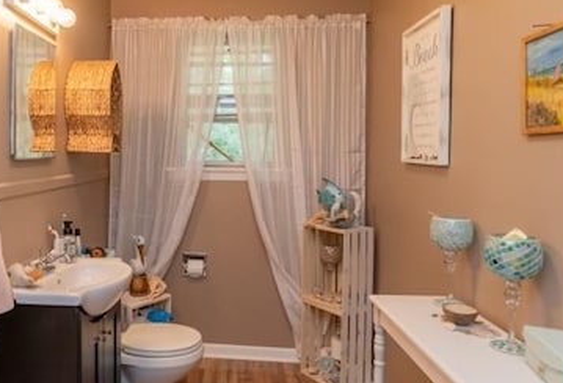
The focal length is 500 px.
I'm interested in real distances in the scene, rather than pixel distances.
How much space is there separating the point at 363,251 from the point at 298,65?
1.29 m

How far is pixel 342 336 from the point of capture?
321 cm

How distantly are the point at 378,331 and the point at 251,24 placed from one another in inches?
84.7

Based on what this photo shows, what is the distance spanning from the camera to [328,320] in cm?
343

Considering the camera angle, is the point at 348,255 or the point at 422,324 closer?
the point at 422,324

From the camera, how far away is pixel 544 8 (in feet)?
5.16

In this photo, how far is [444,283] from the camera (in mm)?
2321

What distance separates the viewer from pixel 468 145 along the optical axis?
2.10 meters

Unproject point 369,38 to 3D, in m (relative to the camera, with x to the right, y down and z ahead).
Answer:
(0.58, -1.04, 3.44)

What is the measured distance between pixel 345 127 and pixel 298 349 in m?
1.52

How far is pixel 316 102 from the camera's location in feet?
11.2

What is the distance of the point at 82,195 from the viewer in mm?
2820

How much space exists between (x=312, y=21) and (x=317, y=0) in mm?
179

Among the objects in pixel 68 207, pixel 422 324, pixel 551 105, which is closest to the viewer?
pixel 551 105

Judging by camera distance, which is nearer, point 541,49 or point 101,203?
point 541,49

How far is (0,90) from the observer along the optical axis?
1789 millimetres

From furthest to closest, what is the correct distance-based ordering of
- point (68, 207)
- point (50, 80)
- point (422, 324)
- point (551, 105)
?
point (68, 207), point (50, 80), point (422, 324), point (551, 105)

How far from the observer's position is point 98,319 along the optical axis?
202 centimetres

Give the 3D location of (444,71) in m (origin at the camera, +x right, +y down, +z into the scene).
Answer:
(0.68, -0.52, 2.24)

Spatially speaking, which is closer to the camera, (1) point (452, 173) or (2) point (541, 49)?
(2) point (541, 49)

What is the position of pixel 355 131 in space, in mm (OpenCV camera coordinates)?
(476, -412, 3449)

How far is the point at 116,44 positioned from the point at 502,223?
104 inches

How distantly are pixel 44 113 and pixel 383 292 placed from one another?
2185 mm
